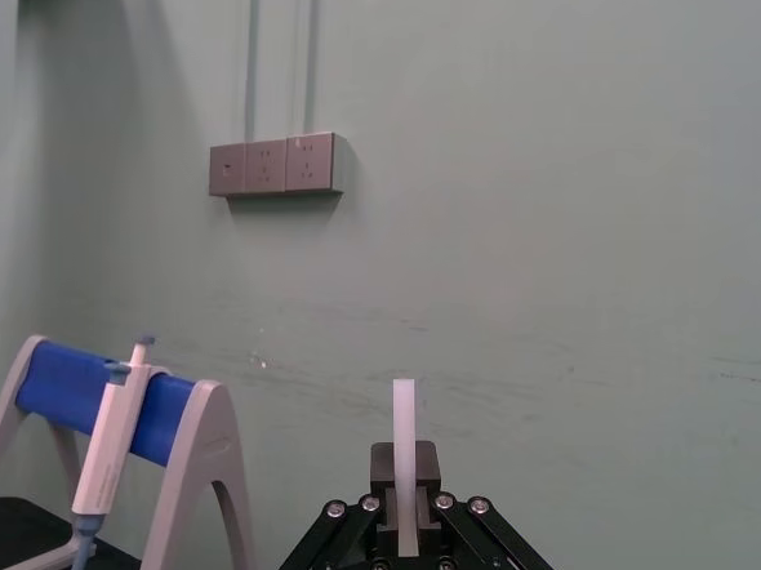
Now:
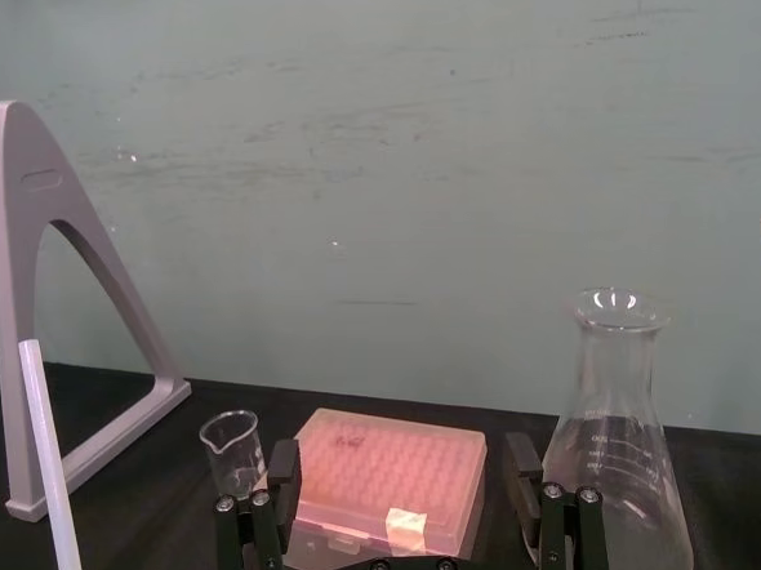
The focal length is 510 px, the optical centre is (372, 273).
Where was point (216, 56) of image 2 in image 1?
[358, 302]
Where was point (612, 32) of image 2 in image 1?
[734, 373]
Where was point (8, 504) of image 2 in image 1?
out of view
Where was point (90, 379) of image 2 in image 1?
out of view
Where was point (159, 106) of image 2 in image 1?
[298, 329]
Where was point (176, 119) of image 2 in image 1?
[310, 343]
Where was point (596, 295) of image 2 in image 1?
out of view
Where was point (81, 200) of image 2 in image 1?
[237, 462]
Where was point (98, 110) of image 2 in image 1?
[247, 318]
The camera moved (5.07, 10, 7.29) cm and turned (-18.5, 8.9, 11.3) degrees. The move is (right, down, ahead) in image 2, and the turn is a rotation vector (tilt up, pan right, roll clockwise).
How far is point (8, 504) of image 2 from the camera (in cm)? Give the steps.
In image 1: out of view, so can't triangulate
Depth ≈ 34.9 cm
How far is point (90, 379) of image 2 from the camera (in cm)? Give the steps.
In image 1: out of view, so can't triangulate
Depth ≈ 52.9 cm
